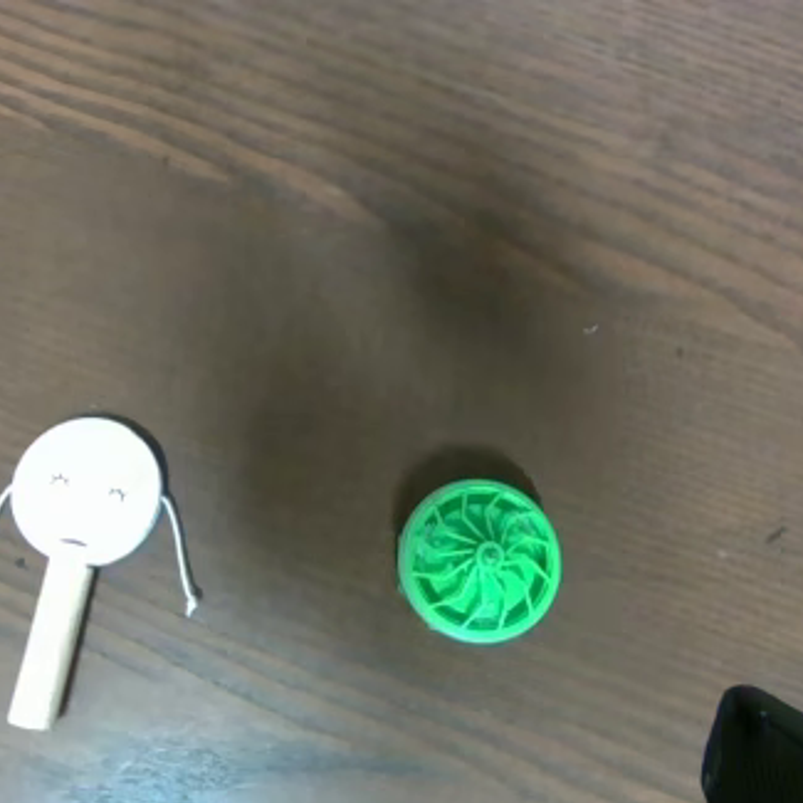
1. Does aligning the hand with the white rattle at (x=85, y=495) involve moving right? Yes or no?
No.
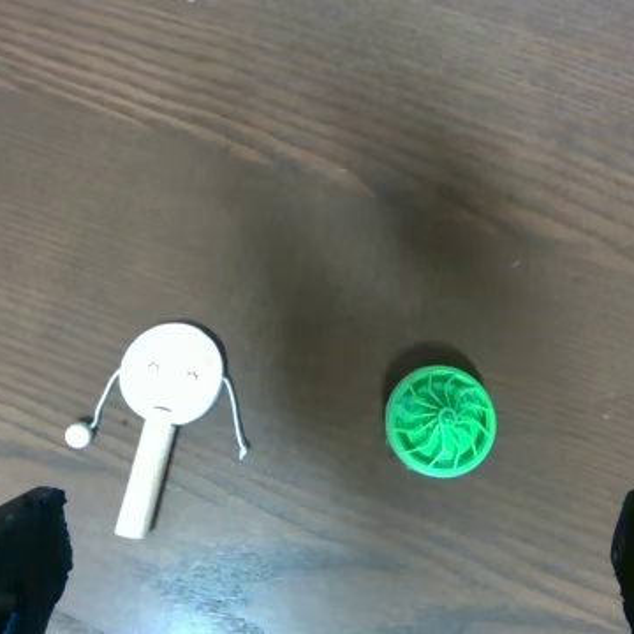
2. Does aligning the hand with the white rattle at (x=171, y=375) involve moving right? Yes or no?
No.
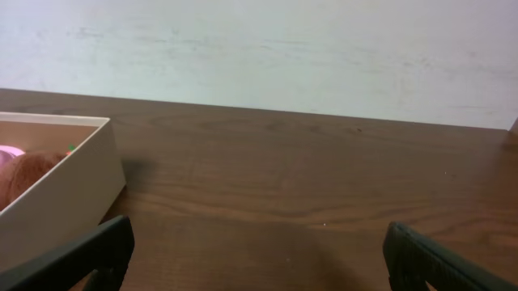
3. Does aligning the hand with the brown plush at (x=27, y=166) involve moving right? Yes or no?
No.
